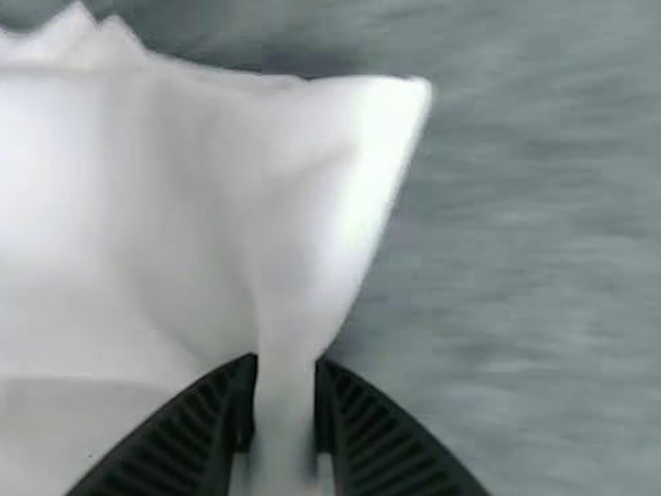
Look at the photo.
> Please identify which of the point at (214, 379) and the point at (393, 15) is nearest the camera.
The nearer one is the point at (214, 379).
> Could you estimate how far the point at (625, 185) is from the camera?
I'd say 133 mm.
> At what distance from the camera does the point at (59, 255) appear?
The camera is 155 mm from the point at (59, 255).
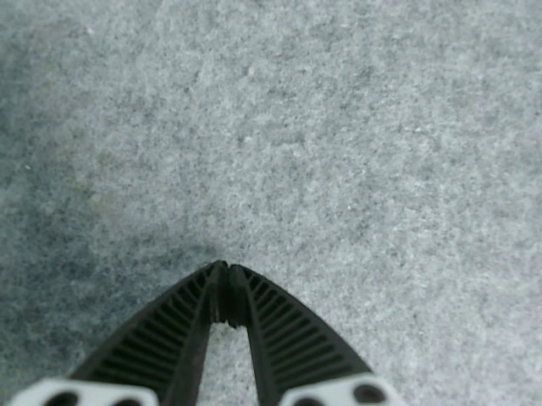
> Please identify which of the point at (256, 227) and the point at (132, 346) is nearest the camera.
The nearer one is the point at (132, 346).
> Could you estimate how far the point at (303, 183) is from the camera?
I'd say 135 mm.
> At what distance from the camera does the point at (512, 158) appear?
The camera is 140 mm from the point at (512, 158).
